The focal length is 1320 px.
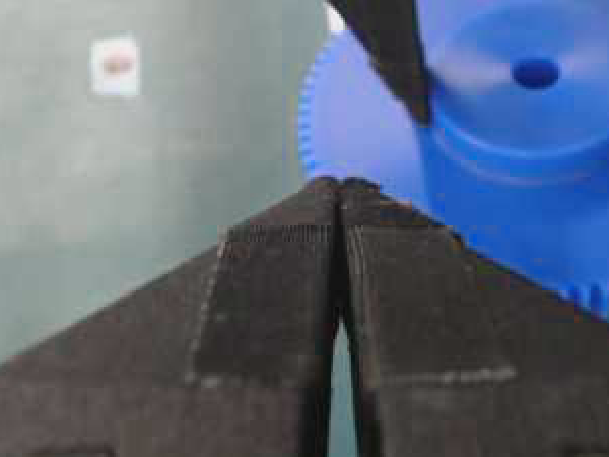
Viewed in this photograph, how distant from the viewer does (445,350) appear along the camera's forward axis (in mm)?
102

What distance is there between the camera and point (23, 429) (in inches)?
3.48

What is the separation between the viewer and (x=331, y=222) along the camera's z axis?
5.45 inches

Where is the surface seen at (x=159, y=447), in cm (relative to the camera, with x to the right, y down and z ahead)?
(-0.9, 1.4, 8.6)

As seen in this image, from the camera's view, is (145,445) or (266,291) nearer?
(145,445)

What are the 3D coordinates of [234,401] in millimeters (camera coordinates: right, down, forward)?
(-5, 12, 93)

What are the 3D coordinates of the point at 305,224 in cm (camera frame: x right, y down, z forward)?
(0.0, 0.0, 13.4)

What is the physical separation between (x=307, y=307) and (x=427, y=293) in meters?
0.010

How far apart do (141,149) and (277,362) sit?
365 millimetres

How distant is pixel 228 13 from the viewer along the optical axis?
49.9cm

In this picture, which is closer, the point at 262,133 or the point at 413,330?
the point at 413,330

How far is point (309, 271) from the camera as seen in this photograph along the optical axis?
12.2cm

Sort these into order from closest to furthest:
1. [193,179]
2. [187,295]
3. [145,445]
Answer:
[145,445]
[187,295]
[193,179]

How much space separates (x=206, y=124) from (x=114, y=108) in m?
0.036

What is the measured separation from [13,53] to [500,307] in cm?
41.8

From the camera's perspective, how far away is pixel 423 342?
0.103m

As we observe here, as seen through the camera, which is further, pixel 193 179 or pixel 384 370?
pixel 193 179

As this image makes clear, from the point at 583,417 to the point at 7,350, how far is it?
344 millimetres

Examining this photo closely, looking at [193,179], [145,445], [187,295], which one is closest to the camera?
[145,445]

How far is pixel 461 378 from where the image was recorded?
0.096 m

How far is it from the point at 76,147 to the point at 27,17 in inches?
3.04

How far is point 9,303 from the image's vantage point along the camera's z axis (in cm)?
42.6

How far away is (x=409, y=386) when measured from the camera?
0.096m
